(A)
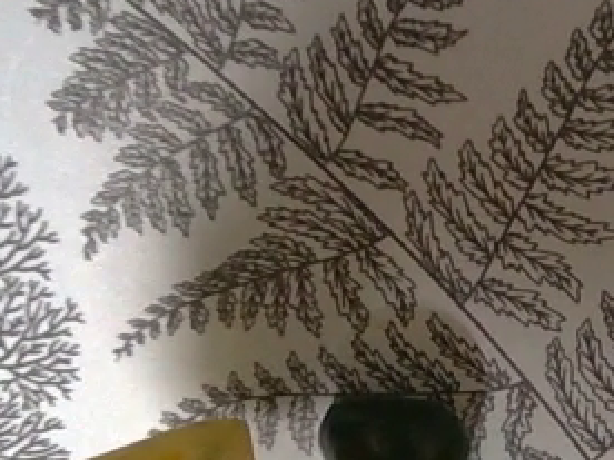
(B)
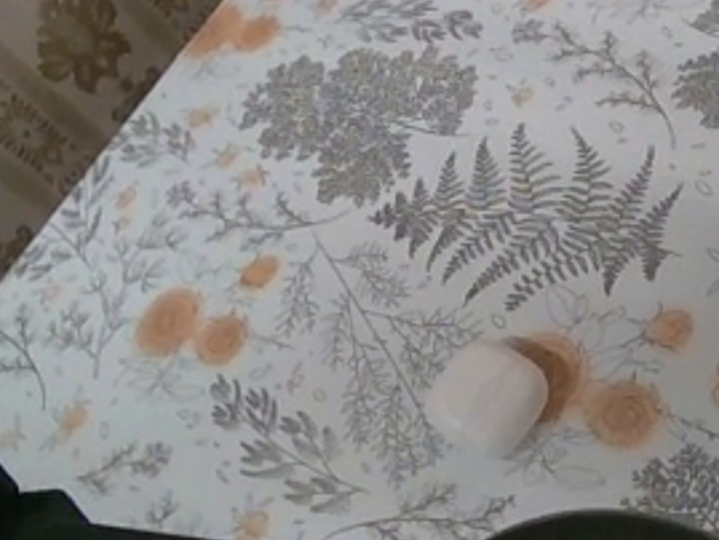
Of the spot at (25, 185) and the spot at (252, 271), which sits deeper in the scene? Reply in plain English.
It would be the spot at (25, 185).
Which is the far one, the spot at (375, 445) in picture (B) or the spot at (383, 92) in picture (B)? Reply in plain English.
The spot at (383, 92) in picture (B) is the farther one.
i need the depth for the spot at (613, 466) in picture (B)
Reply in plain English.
About 39.6 cm.
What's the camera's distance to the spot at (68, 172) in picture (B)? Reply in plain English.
Close to 74.9 cm.
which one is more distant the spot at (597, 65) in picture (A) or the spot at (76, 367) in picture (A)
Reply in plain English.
My answer is the spot at (76, 367) in picture (A).
